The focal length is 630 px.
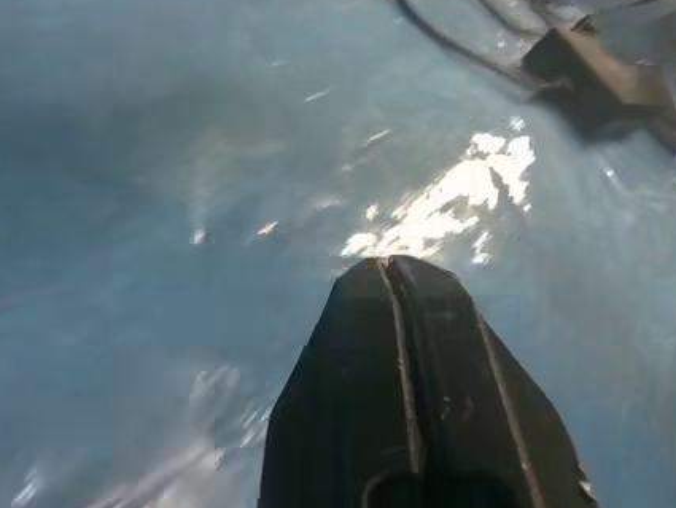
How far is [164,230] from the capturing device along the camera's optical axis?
21.0cm

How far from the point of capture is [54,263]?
0.178 metres

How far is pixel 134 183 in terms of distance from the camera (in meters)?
0.214

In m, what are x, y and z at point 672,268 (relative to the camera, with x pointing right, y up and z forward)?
(0.271, -0.011, 0.514)

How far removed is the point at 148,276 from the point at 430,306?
5.37 inches

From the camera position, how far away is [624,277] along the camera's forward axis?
0.437m

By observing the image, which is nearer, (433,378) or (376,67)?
(433,378)

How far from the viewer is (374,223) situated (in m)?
0.289

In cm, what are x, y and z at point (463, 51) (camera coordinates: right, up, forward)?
(10.5, 16.9, 51.8)

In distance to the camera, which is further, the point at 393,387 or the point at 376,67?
the point at 376,67

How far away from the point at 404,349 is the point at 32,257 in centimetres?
13.9

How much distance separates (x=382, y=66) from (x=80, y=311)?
283mm

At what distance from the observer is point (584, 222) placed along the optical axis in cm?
45.2

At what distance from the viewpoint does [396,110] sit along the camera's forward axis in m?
0.375

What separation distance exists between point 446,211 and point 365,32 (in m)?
0.154

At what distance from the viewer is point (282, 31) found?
347mm

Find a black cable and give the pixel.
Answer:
(457,46)

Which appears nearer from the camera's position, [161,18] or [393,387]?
[393,387]
